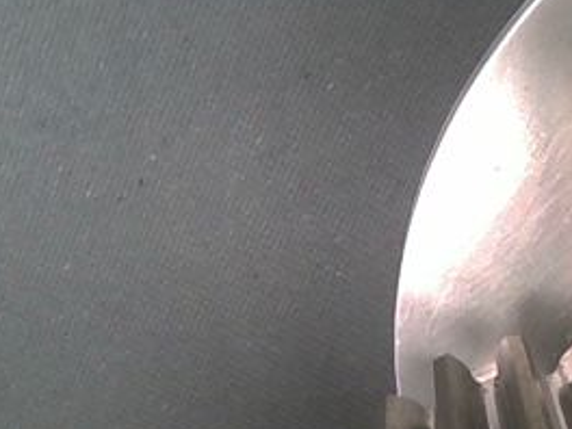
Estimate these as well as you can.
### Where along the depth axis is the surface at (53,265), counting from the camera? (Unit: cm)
Roughly 13.2 cm from the viewpoint.

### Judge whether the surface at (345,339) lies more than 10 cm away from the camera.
yes

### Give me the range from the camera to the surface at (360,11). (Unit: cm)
Roughly 11.6 cm from the viewpoint.

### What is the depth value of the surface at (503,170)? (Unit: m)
It's roughly 0.107 m from the lens.

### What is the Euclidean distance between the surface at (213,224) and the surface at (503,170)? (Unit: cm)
About 4.3 cm, straight-line.

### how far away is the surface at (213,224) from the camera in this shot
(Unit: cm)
Maybe 12.7 cm.

